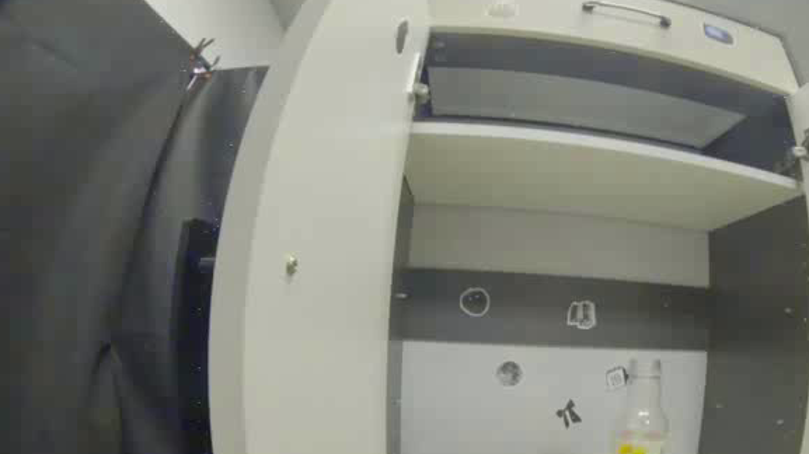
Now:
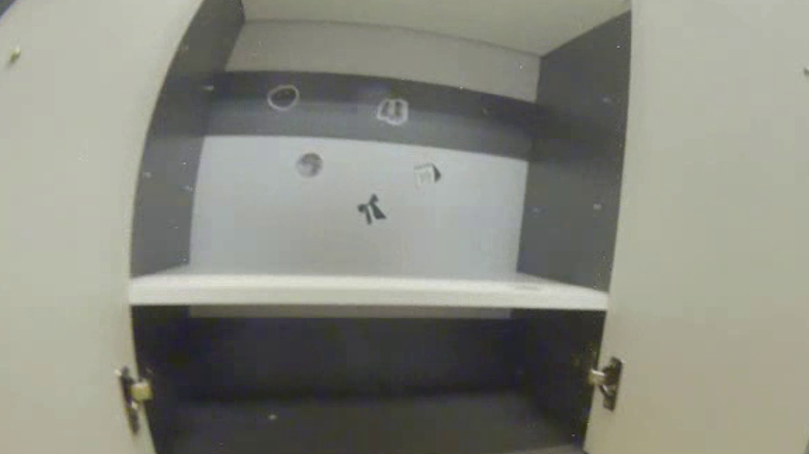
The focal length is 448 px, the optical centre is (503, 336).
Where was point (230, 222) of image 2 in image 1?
[439, 433]
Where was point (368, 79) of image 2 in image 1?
[550, 278]
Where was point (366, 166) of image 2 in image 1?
[561, 371]
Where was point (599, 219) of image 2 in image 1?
[779, 428]
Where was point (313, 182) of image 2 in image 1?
[514, 390]
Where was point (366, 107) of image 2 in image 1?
[555, 311]
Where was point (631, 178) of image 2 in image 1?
out of view
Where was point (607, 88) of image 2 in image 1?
[782, 295]
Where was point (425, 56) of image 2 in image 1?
[602, 252]
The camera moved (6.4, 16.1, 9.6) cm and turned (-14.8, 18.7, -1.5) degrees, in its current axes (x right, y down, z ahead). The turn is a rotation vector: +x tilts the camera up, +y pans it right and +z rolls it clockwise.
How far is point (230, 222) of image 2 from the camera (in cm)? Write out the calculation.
In image 1: (439, 433)
Lens distortion: too large to triangulate
Depth by eye ≈ 53.3 cm
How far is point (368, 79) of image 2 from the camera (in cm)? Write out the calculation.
In image 1: (550, 278)
Lens distortion: too large to triangulate
Depth by eye ≈ 54.6 cm
